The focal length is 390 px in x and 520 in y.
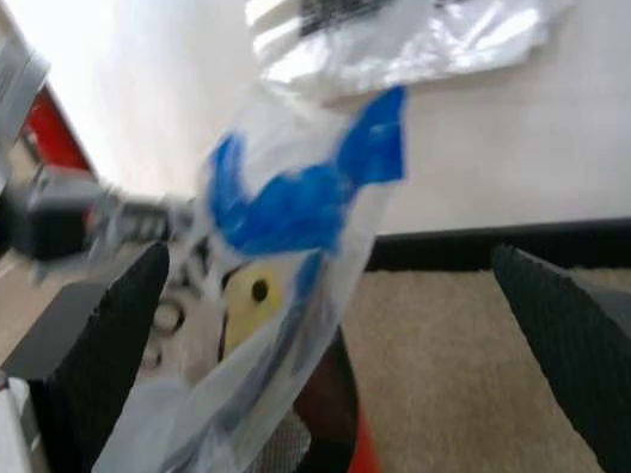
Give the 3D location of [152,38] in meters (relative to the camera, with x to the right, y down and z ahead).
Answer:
(-0.267, -0.243, 0.619)

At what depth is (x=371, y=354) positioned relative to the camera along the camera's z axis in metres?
0.530

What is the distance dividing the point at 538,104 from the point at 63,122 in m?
0.959

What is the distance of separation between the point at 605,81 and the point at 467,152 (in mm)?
133

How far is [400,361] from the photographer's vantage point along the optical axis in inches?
19.74

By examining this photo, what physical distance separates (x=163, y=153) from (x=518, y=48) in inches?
24.43

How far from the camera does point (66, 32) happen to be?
2.337ft

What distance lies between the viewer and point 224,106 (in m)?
0.616

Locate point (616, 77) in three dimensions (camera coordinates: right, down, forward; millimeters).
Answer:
(278, -111, 378)

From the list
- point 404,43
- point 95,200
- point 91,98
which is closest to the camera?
point 95,200

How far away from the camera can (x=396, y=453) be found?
0.420 metres

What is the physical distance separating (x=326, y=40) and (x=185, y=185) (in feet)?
1.385

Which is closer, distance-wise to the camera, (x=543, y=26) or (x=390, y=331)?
(x=543, y=26)

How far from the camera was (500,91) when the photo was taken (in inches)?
16.80

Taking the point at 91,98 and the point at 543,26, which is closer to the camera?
the point at 543,26

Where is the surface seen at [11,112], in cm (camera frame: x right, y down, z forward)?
(-16.6, -5.1, 20.0)

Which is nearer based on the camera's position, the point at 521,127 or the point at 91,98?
the point at 521,127

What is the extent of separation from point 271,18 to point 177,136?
1.039 feet

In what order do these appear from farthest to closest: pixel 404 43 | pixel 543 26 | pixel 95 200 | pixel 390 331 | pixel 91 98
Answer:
1. pixel 91 98
2. pixel 390 331
3. pixel 404 43
4. pixel 543 26
5. pixel 95 200

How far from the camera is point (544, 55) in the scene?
0.395 m

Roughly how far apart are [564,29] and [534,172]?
0.383ft

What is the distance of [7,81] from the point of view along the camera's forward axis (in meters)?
0.196

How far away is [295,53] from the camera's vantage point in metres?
0.473
